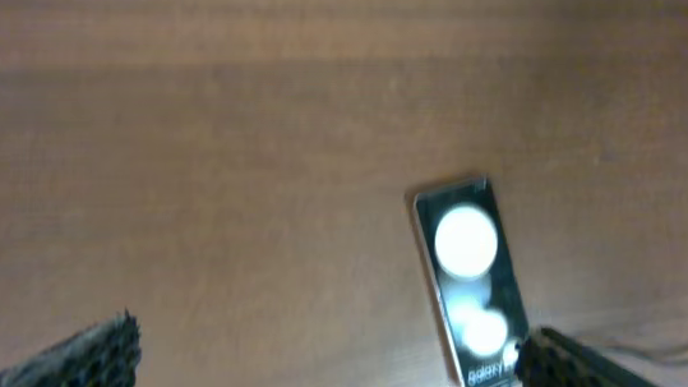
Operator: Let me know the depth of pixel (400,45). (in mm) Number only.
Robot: 337
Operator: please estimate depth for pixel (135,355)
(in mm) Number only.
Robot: 96
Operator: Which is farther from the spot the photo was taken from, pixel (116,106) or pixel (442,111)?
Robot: pixel (442,111)
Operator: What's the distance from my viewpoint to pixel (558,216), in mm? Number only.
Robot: 365
